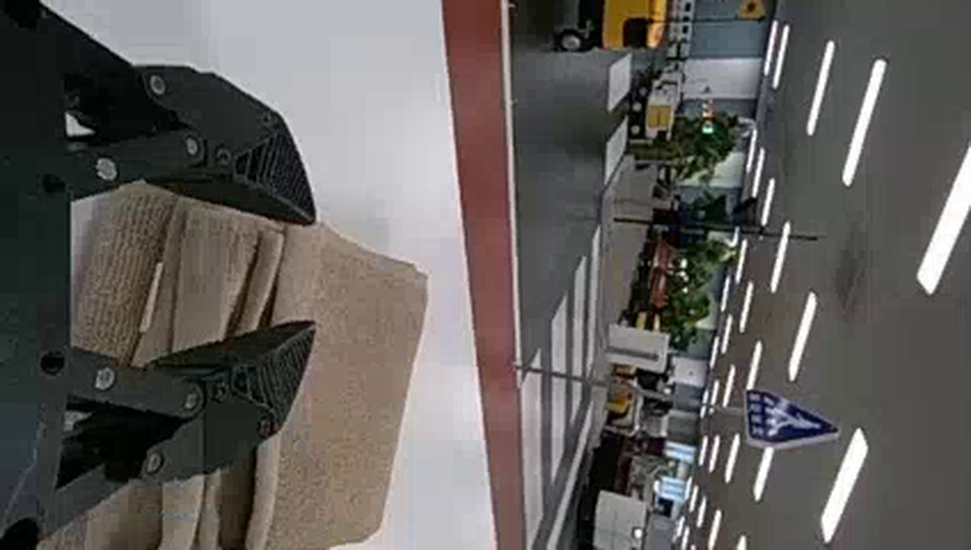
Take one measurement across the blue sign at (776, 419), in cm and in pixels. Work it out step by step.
Physical size: about 45.6 cm
Edges: (747, 419), (823, 419)
Size in pixels = 823 - 747 = 76 px
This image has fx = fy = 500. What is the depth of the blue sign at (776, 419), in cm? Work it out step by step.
Distance = focal length * physical size / size in pixels = 500 * 45.6 / 76 = 300.0 cm
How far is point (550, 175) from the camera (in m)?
4.138
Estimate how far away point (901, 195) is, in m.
4.123
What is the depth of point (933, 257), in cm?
339.3
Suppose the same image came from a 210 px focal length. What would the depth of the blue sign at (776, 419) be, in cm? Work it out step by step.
Distance = focal length * physical size / size in pixels = 210 * 45.6 / 76 = 126.0 cm
